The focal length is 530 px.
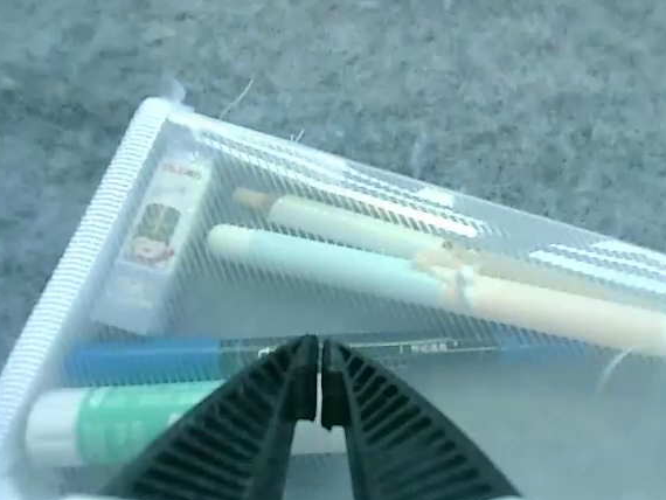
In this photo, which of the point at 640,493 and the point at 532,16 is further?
the point at 532,16

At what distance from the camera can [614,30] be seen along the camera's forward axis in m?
0.19

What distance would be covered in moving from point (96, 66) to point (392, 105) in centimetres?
10.6

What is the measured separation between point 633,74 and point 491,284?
0.10m

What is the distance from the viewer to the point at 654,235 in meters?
0.16

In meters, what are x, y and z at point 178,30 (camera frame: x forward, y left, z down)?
(0.196, 0.056, -0.080)

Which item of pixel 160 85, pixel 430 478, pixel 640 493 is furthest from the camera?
pixel 160 85

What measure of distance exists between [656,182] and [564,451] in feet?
0.30

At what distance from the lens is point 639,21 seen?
0.618 feet

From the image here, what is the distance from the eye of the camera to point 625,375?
0.14 m

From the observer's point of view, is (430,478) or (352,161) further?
(352,161)

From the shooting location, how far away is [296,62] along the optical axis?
188mm

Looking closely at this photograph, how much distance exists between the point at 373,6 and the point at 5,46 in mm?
135

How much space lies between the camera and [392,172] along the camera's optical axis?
17.0cm

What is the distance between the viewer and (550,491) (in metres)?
0.14

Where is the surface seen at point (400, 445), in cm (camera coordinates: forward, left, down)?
(8.9, -1.1, 3.3)

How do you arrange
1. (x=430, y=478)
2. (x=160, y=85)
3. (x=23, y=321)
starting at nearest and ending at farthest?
(x=430, y=478)
(x=23, y=321)
(x=160, y=85)

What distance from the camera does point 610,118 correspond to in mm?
175

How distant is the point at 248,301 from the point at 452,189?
0.07 metres

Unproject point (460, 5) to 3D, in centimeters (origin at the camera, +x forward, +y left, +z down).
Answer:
(19.4, -4.7, -9.1)

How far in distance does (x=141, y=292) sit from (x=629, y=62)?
178mm

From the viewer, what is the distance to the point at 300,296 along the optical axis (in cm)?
14.8
